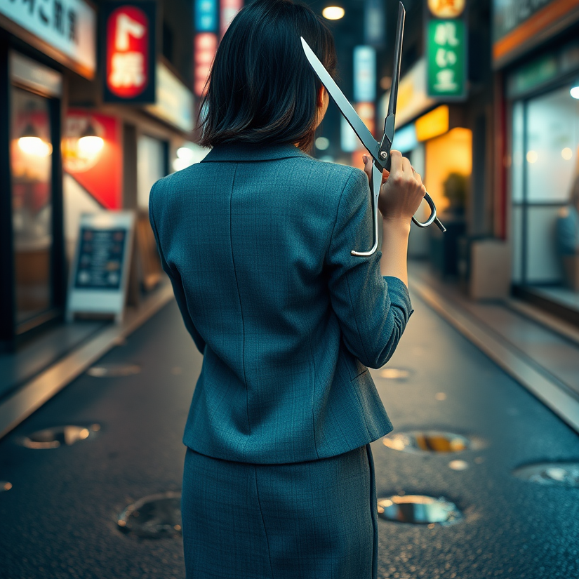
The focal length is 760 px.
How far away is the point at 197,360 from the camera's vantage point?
7237mm

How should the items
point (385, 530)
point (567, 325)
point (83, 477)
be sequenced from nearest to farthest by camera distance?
point (385, 530), point (83, 477), point (567, 325)

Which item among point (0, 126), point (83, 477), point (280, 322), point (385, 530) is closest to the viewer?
point (280, 322)

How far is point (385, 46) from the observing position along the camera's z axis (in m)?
25.0

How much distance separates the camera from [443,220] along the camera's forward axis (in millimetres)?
14419

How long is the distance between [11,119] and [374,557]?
6.81 m

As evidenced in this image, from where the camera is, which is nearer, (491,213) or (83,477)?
(83,477)

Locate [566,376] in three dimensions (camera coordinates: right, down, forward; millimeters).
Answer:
(2306, 722, 6383)

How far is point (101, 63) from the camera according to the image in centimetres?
993

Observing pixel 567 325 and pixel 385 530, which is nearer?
pixel 385 530

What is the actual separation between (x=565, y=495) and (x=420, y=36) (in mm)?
15814

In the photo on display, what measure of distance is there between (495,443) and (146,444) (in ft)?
7.10

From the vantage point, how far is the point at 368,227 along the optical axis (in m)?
1.38

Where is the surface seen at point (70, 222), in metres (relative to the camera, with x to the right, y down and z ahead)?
(-3.08, -0.95, 10.71)

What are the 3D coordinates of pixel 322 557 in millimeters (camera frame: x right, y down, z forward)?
(64, 517, 1495)

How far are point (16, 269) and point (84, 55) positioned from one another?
300cm

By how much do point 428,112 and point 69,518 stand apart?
41.7 feet

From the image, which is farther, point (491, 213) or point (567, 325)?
point (491, 213)

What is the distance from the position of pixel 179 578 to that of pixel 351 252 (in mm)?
2248

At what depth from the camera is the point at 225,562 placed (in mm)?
1546

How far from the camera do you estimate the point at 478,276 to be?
11.2 m

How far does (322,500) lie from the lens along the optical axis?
147cm

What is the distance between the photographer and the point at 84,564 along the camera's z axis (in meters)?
3.24
